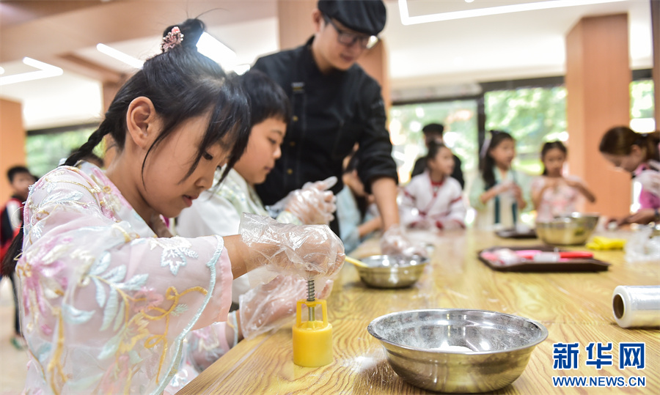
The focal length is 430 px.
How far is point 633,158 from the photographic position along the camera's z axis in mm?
2922

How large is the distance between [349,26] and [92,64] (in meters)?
6.46

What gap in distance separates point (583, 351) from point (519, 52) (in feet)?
22.4

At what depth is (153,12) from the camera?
3570mm

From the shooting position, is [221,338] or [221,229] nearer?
[221,338]

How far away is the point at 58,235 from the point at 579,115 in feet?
21.0

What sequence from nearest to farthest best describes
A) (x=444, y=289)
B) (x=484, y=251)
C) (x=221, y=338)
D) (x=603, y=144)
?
(x=221, y=338), (x=444, y=289), (x=484, y=251), (x=603, y=144)

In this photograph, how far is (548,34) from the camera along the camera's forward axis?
5918 millimetres

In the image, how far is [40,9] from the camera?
4.56m

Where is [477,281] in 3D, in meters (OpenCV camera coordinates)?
(0.44, 0.25, 1.30)

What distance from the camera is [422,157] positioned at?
14.2 ft

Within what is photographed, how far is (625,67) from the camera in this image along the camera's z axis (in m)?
5.54

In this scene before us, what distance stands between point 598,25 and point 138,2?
5.43 m

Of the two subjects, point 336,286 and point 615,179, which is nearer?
point 336,286

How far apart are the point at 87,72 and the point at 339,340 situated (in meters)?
7.28

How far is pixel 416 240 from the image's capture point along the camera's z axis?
2385 mm

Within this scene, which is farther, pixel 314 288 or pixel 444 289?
pixel 444 289

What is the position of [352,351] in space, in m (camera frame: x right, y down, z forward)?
(0.04, 0.27, 0.75)

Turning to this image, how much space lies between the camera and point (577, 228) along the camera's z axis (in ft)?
6.24

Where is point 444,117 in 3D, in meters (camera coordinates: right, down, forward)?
(2.10, -1.47, 7.97)

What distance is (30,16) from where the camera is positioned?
461cm

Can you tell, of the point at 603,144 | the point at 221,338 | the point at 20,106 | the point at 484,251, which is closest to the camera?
the point at 221,338

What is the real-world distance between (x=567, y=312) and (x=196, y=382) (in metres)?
0.78
